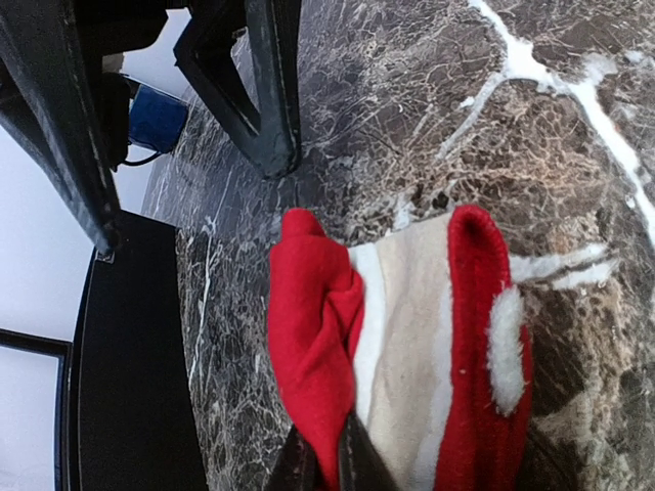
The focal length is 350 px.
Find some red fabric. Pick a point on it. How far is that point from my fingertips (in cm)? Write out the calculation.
Where the fingertips would meet: at (327, 433), depth ≈ 9.2 cm
Red fabric: at (317, 291), depth ≈ 9.3 cm
Forward = object depth - fingertip depth = 9.3 - 9.2 = 0.1 cm
Right of the fingertips ≈ -0.3 cm
Down from the fingertips ≈ -4.2 cm
Straight-line distance = √(forward² + right² + down²) = √(0.1² + (-0.3)² + (-4.2)²) = 4.2 cm
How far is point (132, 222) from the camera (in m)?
0.302
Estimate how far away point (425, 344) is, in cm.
8.1
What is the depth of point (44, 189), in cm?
48.2
